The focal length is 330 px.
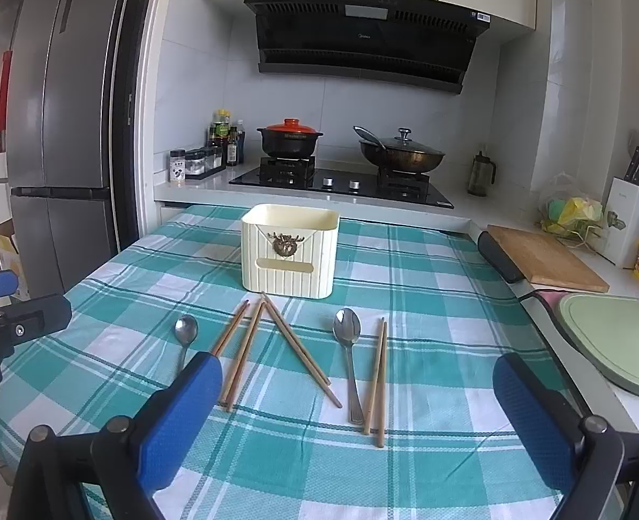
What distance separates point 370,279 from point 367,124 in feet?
3.239

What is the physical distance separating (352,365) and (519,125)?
1.123 meters

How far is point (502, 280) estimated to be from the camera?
0.677 m

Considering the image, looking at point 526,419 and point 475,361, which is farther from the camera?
point 475,361

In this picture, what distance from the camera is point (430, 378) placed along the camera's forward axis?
15.66 inches

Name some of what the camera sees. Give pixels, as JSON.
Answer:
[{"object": "refrigerator", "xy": [67, 126]}]

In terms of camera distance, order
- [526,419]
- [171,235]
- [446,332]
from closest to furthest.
[526,419], [446,332], [171,235]

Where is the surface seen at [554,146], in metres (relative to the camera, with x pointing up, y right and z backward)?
(0.385, 0.780, -0.850)

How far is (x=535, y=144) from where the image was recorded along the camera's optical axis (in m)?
0.885

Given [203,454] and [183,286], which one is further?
[183,286]

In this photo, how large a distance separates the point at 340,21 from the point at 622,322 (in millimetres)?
1322

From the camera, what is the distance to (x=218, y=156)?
1.264 metres

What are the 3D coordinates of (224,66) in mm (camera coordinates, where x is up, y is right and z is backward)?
(899, -470, -1315)

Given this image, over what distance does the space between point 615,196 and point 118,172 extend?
1.569 meters

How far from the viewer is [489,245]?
737mm

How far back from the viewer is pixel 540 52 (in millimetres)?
781

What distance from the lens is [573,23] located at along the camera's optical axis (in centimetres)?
64.9

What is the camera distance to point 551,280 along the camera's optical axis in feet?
1.671
